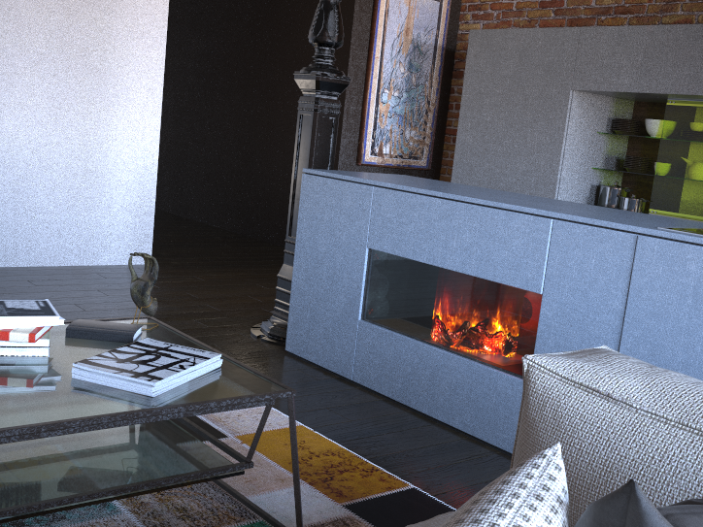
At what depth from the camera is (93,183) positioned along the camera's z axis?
5405 millimetres

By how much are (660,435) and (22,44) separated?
4.59 metres

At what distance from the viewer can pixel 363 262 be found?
347 cm

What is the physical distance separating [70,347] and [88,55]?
3492 millimetres

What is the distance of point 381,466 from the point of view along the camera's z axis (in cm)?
270

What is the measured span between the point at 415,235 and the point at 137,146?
2.89m

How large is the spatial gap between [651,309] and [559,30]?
3.45 metres

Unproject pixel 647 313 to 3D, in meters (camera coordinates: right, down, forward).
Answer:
(0.86, 0.15, 2.50)

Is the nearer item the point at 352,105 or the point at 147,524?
the point at 147,524

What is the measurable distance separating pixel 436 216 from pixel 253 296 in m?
2.15

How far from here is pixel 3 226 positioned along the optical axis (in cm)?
510

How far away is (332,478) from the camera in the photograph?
254 cm

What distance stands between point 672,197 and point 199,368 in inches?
158

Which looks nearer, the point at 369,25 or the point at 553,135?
the point at 553,135

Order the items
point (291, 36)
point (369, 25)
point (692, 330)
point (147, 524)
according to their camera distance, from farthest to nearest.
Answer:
point (291, 36) > point (369, 25) > point (692, 330) > point (147, 524)

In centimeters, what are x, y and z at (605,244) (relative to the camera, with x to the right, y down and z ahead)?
(77, -6, 261)

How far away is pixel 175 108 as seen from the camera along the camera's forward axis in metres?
8.58

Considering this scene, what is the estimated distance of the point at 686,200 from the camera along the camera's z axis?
5.22 metres

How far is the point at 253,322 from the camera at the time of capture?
14.5 ft

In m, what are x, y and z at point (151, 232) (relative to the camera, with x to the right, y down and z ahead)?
(-1.33, -0.21, 5.72)

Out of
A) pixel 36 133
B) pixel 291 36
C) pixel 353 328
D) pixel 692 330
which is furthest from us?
pixel 291 36

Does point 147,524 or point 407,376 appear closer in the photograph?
point 147,524

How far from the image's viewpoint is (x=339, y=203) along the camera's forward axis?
11.8 feet
